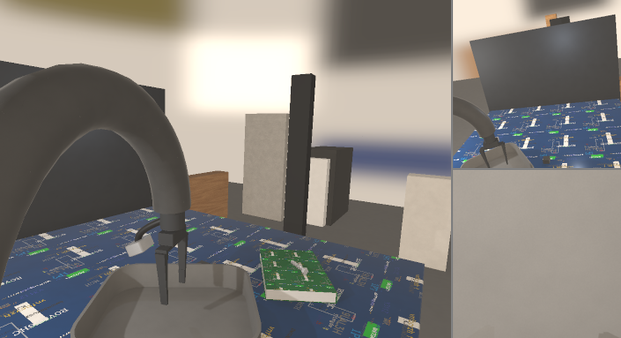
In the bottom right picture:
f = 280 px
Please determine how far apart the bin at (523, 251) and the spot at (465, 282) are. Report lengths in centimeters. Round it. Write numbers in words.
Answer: Four centimetres.
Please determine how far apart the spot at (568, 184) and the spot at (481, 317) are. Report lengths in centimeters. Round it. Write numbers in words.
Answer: Nine centimetres.
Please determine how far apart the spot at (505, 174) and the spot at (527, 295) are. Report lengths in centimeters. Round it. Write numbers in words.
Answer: Seven centimetres.
